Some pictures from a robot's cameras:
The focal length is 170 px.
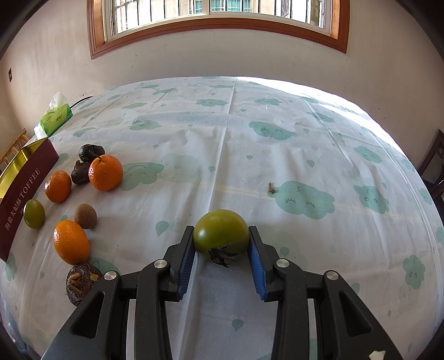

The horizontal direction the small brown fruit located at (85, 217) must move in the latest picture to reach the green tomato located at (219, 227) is right.
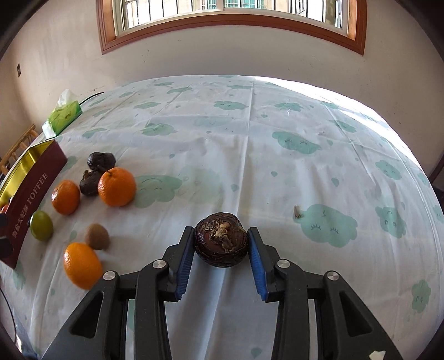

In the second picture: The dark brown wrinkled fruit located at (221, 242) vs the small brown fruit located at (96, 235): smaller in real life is the small brown fruit.
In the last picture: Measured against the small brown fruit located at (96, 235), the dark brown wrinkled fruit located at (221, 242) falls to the right in the image.
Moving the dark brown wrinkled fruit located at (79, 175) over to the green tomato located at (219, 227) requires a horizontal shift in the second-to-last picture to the right.
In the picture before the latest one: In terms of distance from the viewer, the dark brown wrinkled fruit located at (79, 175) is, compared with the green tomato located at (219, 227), farther.
